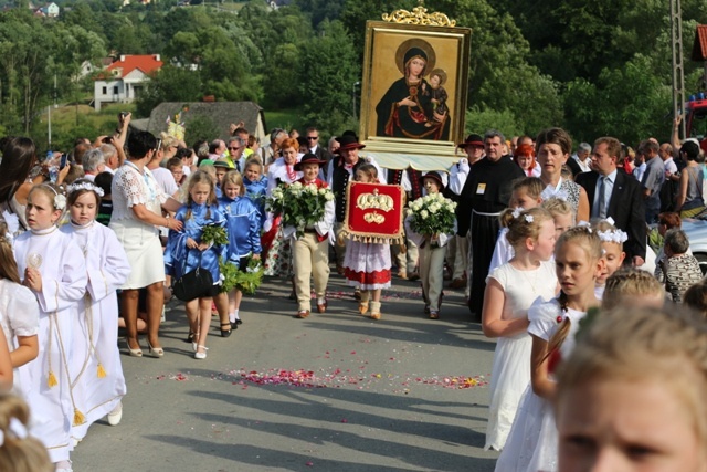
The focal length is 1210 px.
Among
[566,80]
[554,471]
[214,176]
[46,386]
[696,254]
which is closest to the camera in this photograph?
[554,471]

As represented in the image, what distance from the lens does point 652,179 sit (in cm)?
2116

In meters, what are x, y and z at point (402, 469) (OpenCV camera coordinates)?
(0.34, 1.60, 8.30)

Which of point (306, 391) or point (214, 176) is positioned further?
point (214, 176)

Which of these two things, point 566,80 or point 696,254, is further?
point 566,80

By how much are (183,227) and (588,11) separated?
59.3 m

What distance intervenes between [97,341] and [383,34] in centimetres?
1192

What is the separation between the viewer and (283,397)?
10.5m

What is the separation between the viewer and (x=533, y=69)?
63781 mm

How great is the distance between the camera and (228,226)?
13.2m

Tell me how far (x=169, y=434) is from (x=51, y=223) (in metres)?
1.97

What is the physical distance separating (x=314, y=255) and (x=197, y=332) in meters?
2.75

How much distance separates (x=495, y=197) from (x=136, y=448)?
652 centimetres

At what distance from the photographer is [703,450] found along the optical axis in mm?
1469

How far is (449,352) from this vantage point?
12.5 metres

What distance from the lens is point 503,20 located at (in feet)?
220

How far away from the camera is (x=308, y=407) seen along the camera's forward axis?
33.2ft

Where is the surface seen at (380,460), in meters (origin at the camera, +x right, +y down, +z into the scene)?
(0.19, 1.58, 8.50)

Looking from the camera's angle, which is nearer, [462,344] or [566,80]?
[462,344]

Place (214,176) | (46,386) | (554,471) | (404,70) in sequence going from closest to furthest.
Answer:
(554,471)
(46,386)
(214,176)
(404,70)

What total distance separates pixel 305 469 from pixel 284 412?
167cm

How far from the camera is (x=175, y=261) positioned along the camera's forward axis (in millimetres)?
12305

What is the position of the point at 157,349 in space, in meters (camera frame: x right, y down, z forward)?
(-1.94, 1.13, 11.98)
